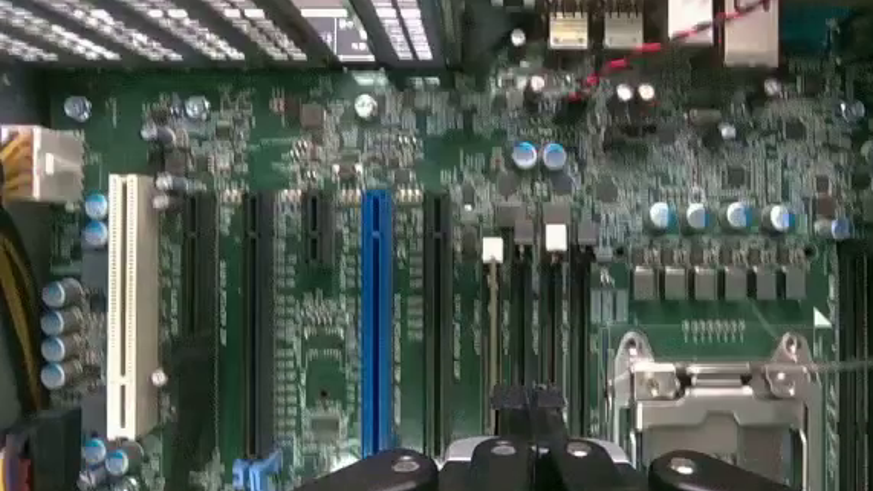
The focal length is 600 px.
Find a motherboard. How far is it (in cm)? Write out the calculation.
Location: (314, 259)
Endpoints: (50, 321), (840, 270)
Size in the image = √((840 - 50)² + (321 - 270)²) = 792 px
Real size ≈ 27.4 cm
Distance = focal length · real size / size in the image = 600 · 27.4 / 792 = 20.8 cm
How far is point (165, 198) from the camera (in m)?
0.200
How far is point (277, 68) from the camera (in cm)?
20.8
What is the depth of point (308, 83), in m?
0.212
